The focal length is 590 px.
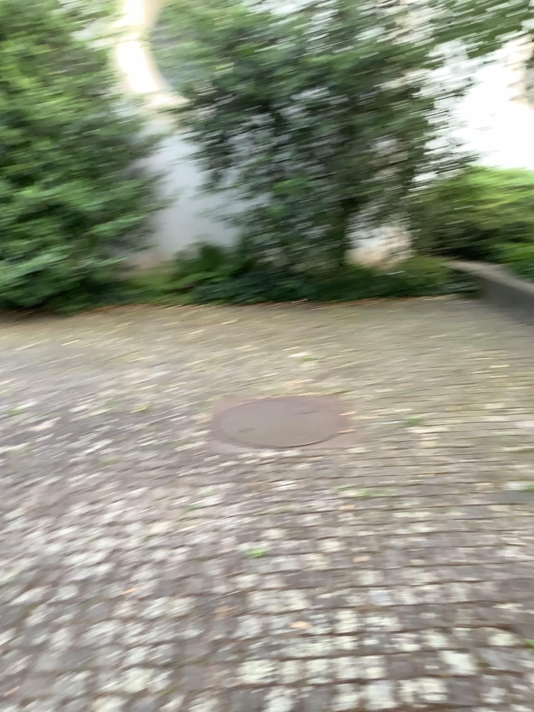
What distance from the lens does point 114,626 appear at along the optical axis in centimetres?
205

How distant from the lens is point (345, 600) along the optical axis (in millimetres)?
2121

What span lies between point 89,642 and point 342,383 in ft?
9.23

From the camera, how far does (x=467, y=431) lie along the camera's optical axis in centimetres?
346

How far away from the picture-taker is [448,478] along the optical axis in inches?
115

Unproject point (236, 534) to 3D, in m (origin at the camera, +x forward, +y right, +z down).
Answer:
(2.56, -0.14, 0.78)

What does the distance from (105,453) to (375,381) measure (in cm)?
207

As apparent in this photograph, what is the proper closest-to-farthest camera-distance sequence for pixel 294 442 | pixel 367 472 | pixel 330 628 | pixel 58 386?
1. pixel 330 628
2. pixel 367 472
3. pixel 294 442
4. pixel 58 386

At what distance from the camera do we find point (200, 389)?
4.43m

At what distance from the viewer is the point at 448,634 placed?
6.37 feet

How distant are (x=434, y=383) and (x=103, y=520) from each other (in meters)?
2.61

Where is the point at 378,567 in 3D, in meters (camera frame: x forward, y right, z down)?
(2.30, 0.43, 0.83)

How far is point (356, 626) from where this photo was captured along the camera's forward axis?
2000mm

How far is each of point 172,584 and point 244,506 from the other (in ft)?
1.98

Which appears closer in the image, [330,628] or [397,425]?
[330,628]

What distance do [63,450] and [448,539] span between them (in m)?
2.20

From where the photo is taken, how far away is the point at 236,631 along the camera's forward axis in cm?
199

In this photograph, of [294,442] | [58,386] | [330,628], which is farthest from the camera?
[58,386]

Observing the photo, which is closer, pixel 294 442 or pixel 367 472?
pixel 367 472

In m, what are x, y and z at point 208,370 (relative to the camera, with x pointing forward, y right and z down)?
(4.90, -0.49, 0.13)

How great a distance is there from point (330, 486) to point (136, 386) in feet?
6.99

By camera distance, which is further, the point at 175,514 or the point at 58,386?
the point at 58,386

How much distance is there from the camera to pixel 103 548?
2.49 meters
